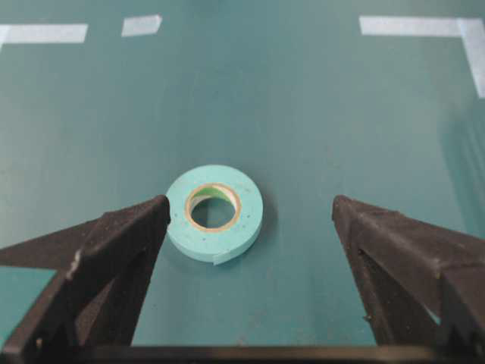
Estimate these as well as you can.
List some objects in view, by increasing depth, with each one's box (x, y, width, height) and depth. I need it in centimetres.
- teal tape roll: [167, 165, 96, 100]; 25.1 cm
- white tape strip: [458, 19, 27, 80]; 34.2 cm
- white tape strip: [0, 24, 88, 20]; 34.5 cm
- white tape strip: [359, 16, 102, 21]; 34.5 cm
- white tape strip: [121, 14, 41, 23]; 34.8 cm

